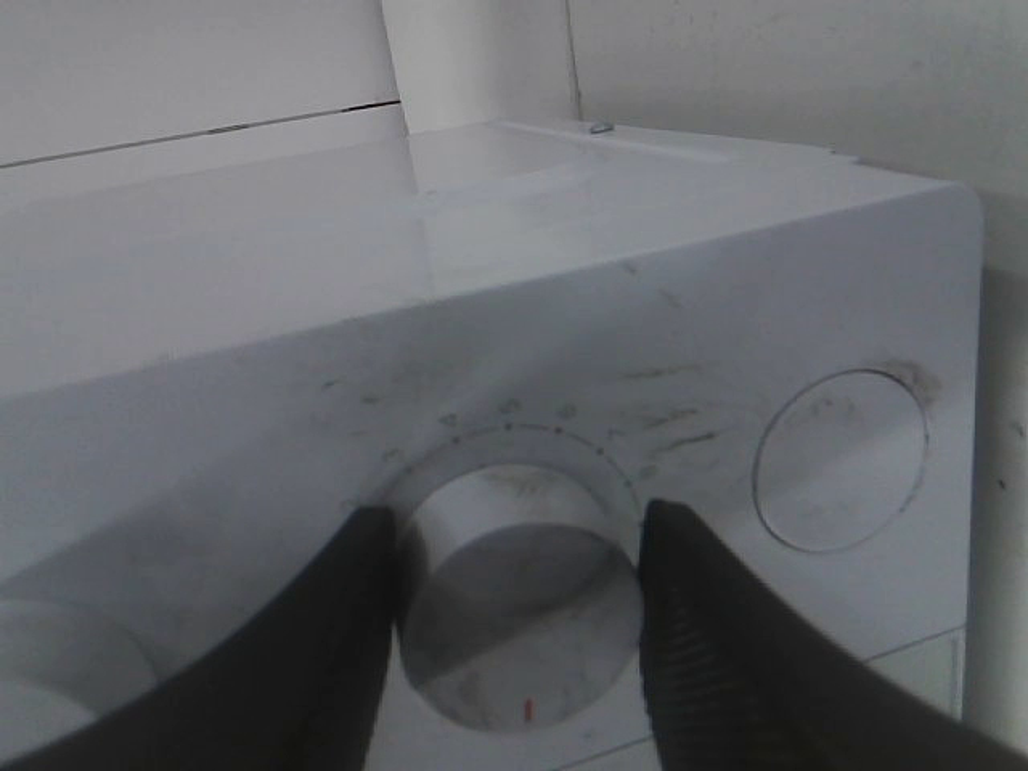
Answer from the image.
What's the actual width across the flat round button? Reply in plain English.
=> roughly 3.5 cm
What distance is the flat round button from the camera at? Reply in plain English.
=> The depth is 14.4 cm.
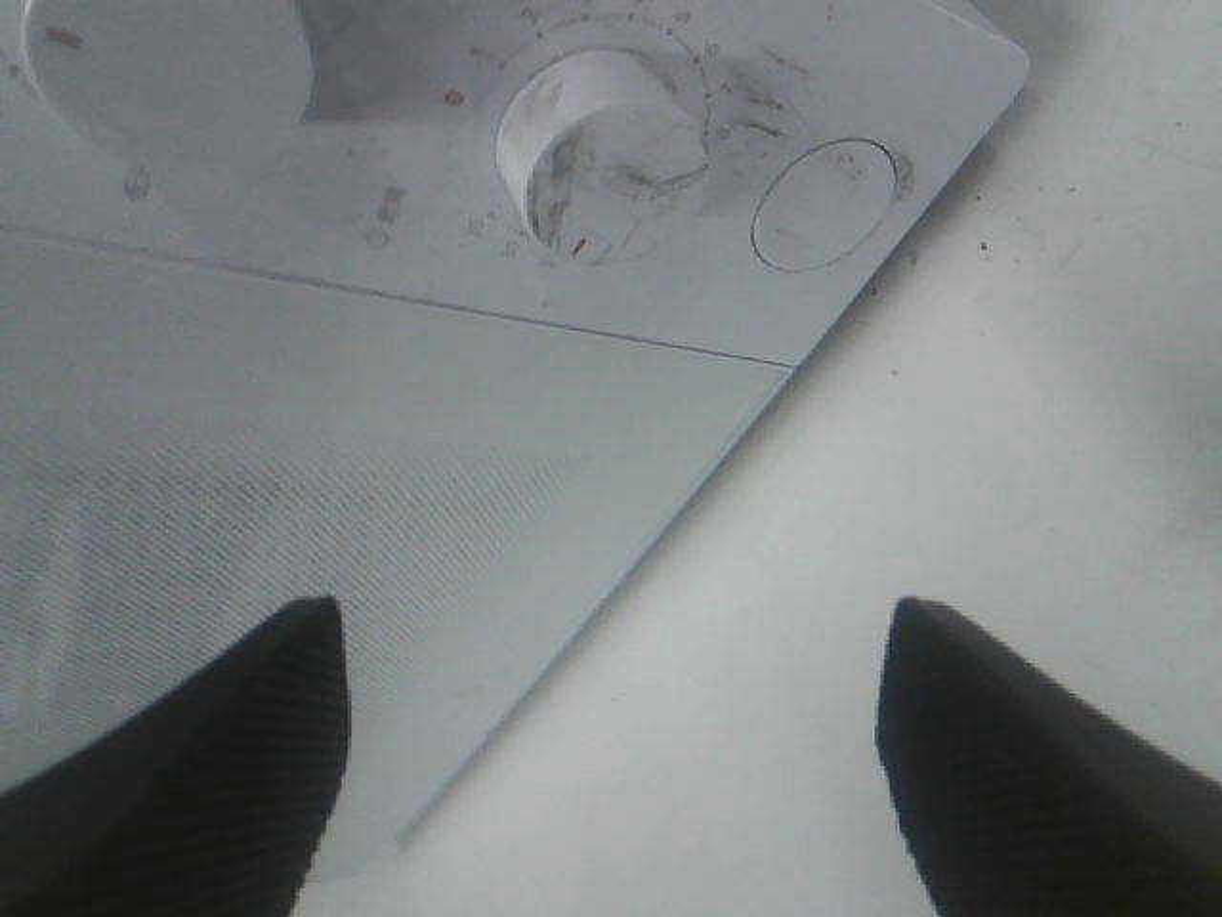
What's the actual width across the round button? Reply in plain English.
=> roughly 3.5 cm
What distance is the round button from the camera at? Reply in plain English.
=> The depth is 21.6 cm.
